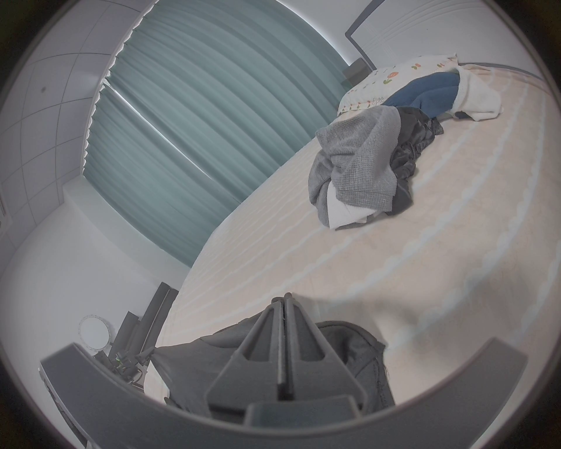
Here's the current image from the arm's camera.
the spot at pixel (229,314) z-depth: 331 mm
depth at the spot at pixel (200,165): 1417 mm
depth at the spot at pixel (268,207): 638 mm
